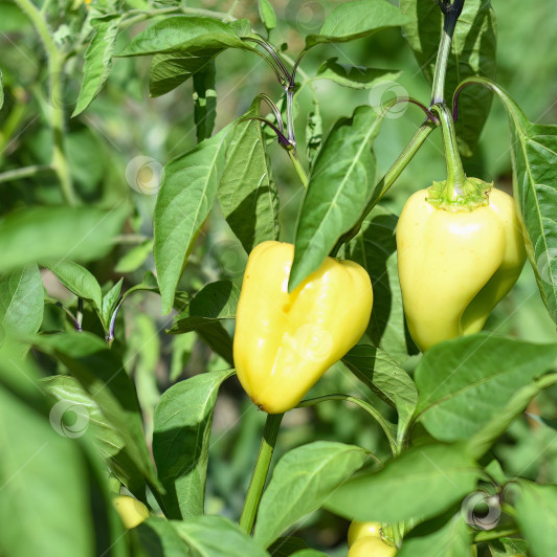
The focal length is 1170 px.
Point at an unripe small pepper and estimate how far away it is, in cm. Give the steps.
Position in the image: (457, 253)
Edges: (440, 341), (446, 113)
Apparent size = sqrt((446 - 440)^2 + (341 - 113)^2) = 228 px
True size: about 11.9 cm
Depth = focal length * true size / apparent size = 1170 * 11.9 / 228 = 61.1 cm
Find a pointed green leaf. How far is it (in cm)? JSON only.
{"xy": [554, 214], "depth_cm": 59.3}
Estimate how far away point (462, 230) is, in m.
0.599
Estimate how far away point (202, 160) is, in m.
0.592
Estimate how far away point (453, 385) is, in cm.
55.4
